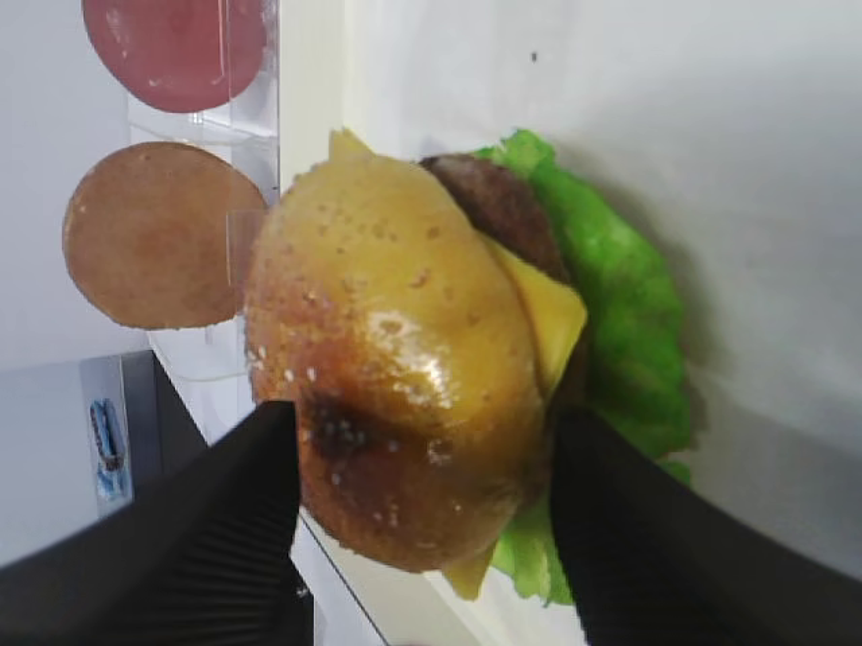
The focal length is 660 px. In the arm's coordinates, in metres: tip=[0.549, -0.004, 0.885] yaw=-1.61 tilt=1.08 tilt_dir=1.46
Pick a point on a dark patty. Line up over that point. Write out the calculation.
Dark patty: at (499, 202)
Where the gripper would land: (432, 437)
Gap right in the image ≈ -0.018 m, after correcting for the viewing angle (in raw pixels, the point is right of the landing spot)
Gap up in the image ≈ 0.039 m
Image right, in the arm's axes = (cos(yaw), sin(yaw)) = (cos(-1.61), sin(-1.61)) = (-0.039, -0.999)
Image up, in the arm's axes = (-sin(yaw), cos(yaw)) = (0.999, -0.039)
Move = gap right × image right + gap up × image up = -0.018 × (-0.039, -0.999) + 0.039 × (0.999, -0.039) = (0.040, 0.016) m
Goal = tip + move = (0.549, -0.004) + (0.040, 0.016) = (0.589, 0.012) m
Length of the move = √(0.040² + 0.016²) = 0.043 m
Lined up before the move (within 0.02 m)? 0.043 ≥ 0.02, so no
